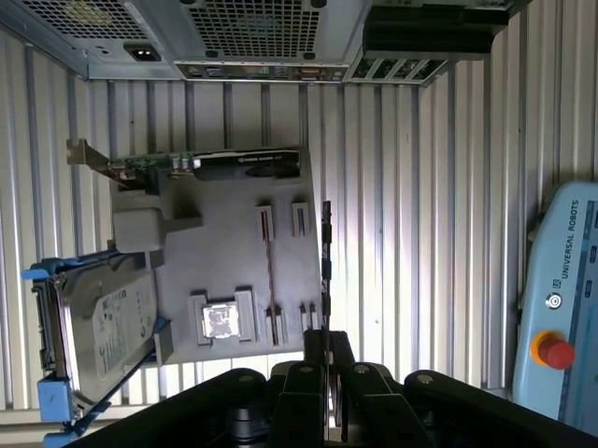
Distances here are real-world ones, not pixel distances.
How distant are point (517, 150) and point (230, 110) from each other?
31.1cm

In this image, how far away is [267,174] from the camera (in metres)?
0.344

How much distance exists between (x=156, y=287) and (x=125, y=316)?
0.071 metres

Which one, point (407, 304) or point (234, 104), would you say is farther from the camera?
point (407, 304)

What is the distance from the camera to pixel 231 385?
0.100 m

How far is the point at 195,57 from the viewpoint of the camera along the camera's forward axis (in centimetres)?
31.4

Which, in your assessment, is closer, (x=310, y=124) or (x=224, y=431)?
(x=224, y=431)

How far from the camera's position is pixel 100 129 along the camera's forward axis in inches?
14.56

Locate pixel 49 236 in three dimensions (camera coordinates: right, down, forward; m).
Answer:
(-0.256, 0.009, 0.375)

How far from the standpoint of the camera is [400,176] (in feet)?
1.284

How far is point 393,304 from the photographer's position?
1.317 feet

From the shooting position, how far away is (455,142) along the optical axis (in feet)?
1.289

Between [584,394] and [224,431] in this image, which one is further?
[584,394]

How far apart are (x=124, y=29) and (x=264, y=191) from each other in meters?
0.181

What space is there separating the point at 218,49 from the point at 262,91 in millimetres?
83

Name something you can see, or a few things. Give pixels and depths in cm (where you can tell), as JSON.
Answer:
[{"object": "expansion card", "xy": [216, 163], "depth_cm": 30.5}, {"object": "grey tray", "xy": [225, 253], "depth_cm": 38.0}, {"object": "hard drive", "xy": [104, 318], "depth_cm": 27.7}, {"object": "ram", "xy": [326, 266]}]

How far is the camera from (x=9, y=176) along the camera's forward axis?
0.368 meters

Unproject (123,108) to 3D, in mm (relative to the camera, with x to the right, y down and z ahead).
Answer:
(-177, -120, 370)
